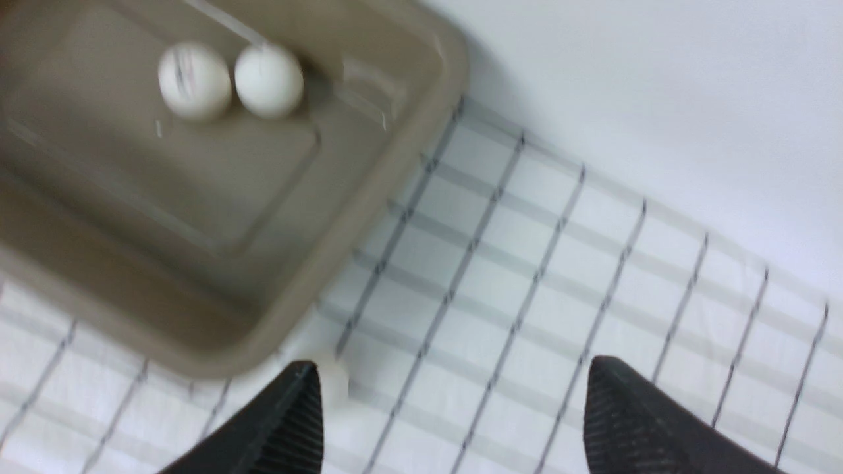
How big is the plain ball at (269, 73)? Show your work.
Physical span ≈ 4.4 cm
Opposite edges: (269, 45), (269, 118)
Span in the image = 118 - 45 = 73 px
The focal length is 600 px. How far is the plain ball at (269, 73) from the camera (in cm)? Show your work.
Depth = focal length · physical span / span in the image = 600 · 4.4 / 73 = 36.2 cm
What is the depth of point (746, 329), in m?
0.396
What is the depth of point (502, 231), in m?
0.385
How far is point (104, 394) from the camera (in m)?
0.335
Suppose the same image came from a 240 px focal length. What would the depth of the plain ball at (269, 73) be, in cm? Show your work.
Depth = focal length · physical span / span in the image = 240 · 4.4 / 73 = 14.5 cm
